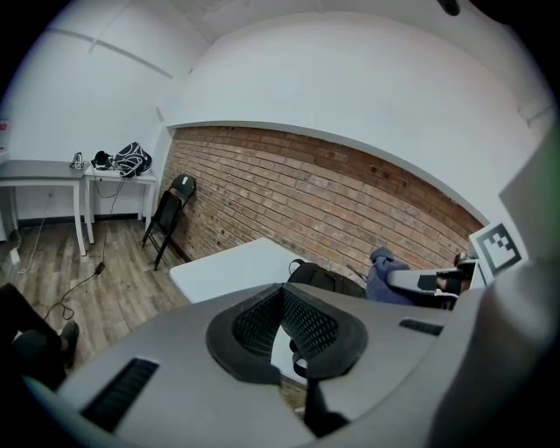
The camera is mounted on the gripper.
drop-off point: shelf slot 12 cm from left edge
[request] distance between the spot at 264,188 and the counter at 228,271 (centimeters)? Leave out the unit.
[reply] 58.9
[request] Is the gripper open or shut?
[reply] The gripper's fingers are open.
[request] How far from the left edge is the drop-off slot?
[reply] 12 cm
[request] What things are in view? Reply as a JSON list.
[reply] ["gripper", "white tables", "black chair", "brick wall", "black bag", "black-and-white patterned bag", "cable", "square black-and-white marker", "wood floor"]
[request] Does the gap between the lens and the counter at 228,271 exceed 90 cm? (Y/N)
[reply] N
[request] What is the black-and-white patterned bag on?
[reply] It is on a white table by the far wall.
